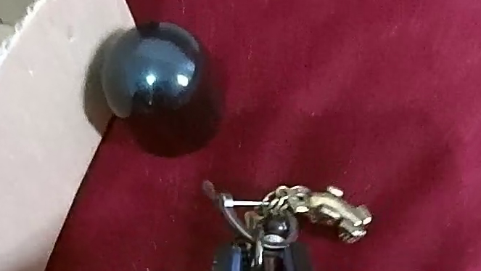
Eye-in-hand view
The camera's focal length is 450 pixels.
If only the left half of the picture were blacked out, would the black glossy ball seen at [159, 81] be mostly blacked out too? Answer: yes
Hooking the black glossy ball and towing it leftward across the picture would take it which way, toward the centre or away from the centre? Answer: away from the centre
